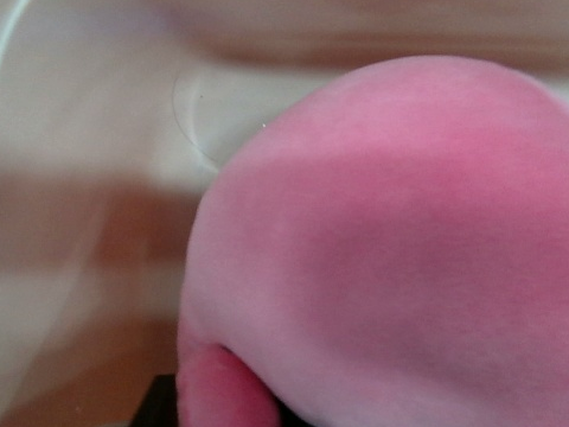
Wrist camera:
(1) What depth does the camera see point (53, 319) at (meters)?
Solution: Approx. 0.155 m
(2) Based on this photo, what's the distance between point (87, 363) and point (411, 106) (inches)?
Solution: Approx. 5.7 in
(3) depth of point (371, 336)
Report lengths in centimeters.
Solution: Approx. 10.0 cm
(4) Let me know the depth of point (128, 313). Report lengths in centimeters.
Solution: Approx. 18.4 cm
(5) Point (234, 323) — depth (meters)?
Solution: Approx. 0.117 m
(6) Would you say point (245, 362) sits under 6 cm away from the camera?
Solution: Nope
